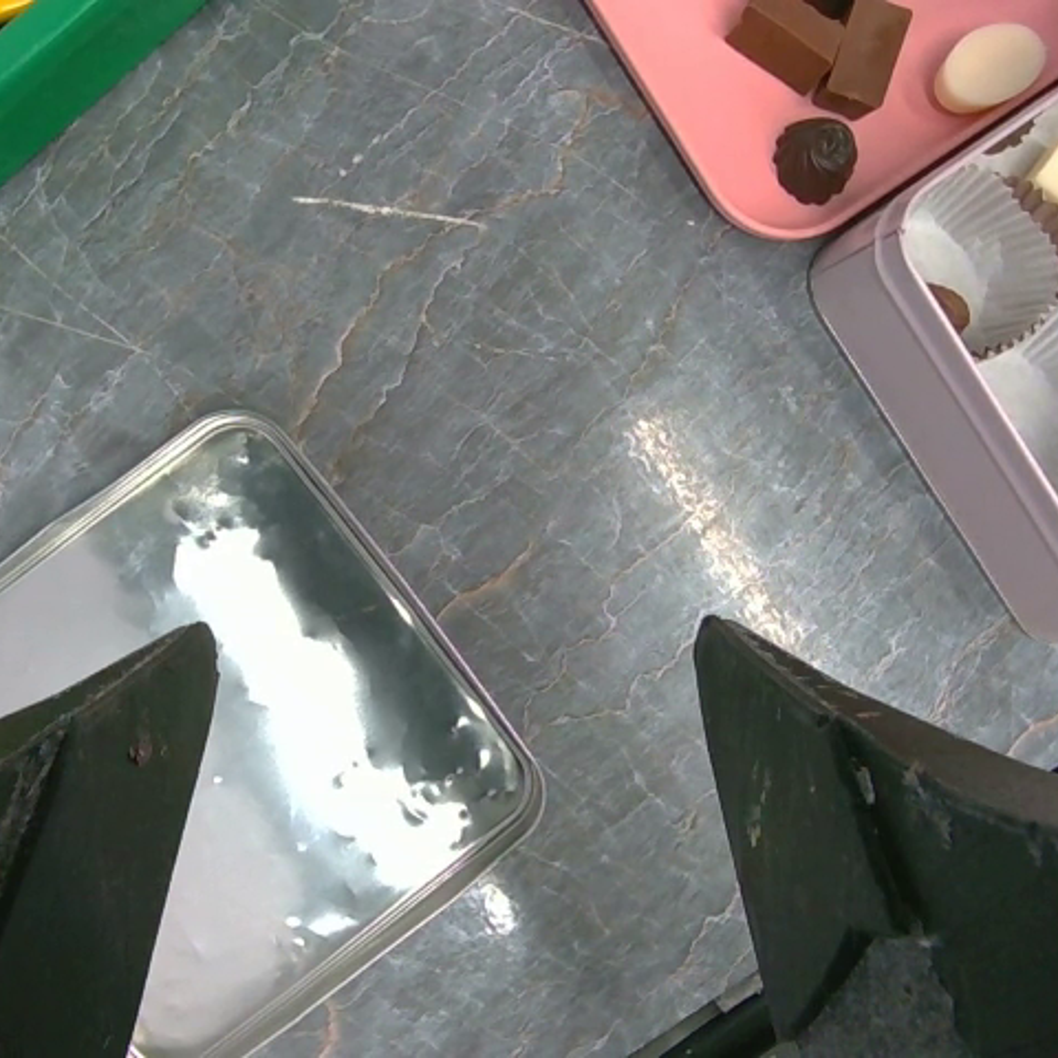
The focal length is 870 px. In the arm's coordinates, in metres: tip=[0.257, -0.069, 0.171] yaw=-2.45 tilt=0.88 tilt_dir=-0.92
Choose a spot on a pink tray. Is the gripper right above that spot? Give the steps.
Pink tray: at (724, 109)
Spot straight below the gripper: (438, 581)
Offset right in the picture: about 0.103 m
Offset up in the picture: about 0.170 m
Picture right, in the arm's axes = (cos(yaw), sin(yaw)) = (cos(-2.45), sin(-2.45)) = (-0.770, -0.638)
Picture up, in the arm's axes = (-sin(yaw), cos(yaw)) = (0.638, -0.770)
Move = offset right * picture right + offset up * picture up = 0.103 * (-0.770, -0.638) + 0.170 * (0.638, -0.770) = (0.029, -0.197) m
Goal = tip + move = (0.257, -0.069) + (0.029, -0.197) = (0.286, -0.266) m
Distance to move = sqrt(0.029^2 + (-0.197)^2) = 0.199 m
Lined up (within 0.02 m)? 0.199 >= 0.02, so no
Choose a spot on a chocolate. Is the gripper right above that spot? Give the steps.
Chocolate: at (816, 153)
Spot straight below the gripper: (438, 581)
Offset right in the picture: about 0.132 m
Offset up in the picture: about 0.150 m
Picture right, in the arm's axes = (cos(yaw), sin(yaw)) = (cos(-2.45), sin(-2.45)) = (-0.770, -0.638)
Picture up, in the arm's axes = (-sin(yaw), cos(yaw)) = (0.638, -0.770)
Move = offset right * picture right + offset up * picture up = 0.132 * (-0.770, -0.638) + 0.150 * (0.638, -0.770) = (-0.006, -0.200) m
Goal = tip + move = (0.257, -0.069) + (-0.006, -0.200) = (0.251, -0.269) m
Distance to move = sqrt((-0.006)^2 + (-0.200)^2) = 0.200 m
Lined up (within 0.02 m)? 0.200 >= 0.02, so no
